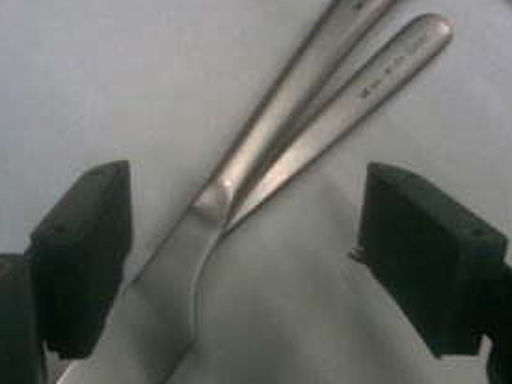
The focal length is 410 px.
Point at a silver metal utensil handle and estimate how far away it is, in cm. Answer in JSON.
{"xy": [419, 41], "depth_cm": 12.3}
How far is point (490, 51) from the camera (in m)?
0.124
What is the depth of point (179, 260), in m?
0.107
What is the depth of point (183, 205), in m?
0.118
